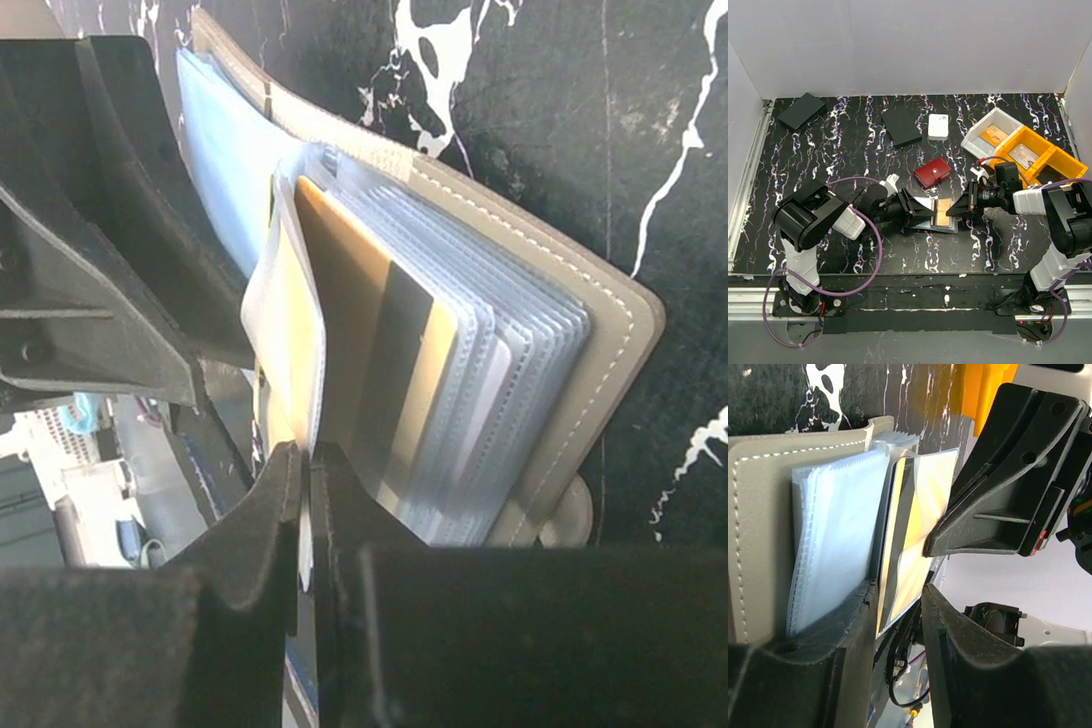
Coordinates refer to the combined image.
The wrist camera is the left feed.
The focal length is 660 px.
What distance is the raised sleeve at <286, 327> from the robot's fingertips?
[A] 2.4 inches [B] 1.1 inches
[B] 1.1 inches
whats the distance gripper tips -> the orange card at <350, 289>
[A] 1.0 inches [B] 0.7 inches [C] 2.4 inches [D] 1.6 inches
[D] 1.6 inches
